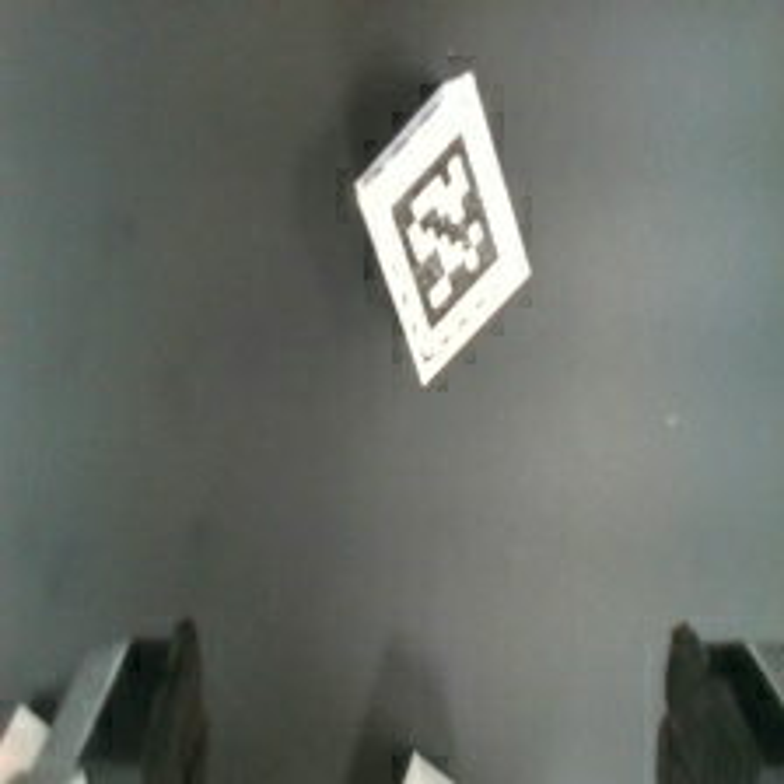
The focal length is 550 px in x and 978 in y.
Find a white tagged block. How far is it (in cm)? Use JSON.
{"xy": [435, 208], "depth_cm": 13.2}
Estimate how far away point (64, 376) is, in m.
0.157
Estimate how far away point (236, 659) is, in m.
0.175
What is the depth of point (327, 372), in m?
0.165
